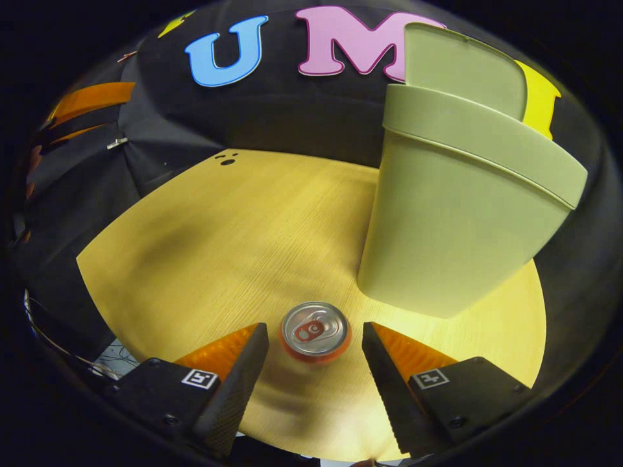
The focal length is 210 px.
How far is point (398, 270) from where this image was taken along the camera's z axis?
219 mm

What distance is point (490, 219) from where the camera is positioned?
0.419ft

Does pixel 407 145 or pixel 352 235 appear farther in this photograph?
pixel 352 235

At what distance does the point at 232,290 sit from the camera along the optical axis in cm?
29.7

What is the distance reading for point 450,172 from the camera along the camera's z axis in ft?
0.412

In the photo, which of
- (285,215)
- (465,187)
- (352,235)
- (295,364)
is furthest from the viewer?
(285,215)

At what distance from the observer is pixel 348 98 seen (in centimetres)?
40.2

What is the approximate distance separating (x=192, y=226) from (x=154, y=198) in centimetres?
28.6

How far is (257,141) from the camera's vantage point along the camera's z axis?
660 mm

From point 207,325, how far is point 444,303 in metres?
0.332

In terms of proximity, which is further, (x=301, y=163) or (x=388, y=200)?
(x=301, y=163)

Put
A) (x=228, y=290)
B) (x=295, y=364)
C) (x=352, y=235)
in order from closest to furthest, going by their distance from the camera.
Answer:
(x=295, y=364), (x=228, y=290), (x=352, y=235)

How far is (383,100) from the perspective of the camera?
372 mm

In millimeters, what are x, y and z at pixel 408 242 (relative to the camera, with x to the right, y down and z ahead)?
(95, 9, 189)

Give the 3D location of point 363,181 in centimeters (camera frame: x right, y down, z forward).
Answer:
(13.8, -15.6, 52.8)

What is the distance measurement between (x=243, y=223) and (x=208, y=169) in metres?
0.380

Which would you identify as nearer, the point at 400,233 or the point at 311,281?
the point at 400,233

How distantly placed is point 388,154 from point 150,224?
1.829 feet

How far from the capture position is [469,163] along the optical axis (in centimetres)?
11.1

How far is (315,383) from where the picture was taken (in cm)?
19.2

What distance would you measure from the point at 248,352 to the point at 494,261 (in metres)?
0.226

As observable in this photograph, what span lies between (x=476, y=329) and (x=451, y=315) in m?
0.071

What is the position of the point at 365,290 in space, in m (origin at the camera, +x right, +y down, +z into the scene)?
(0.078, 0.093, 0.282)
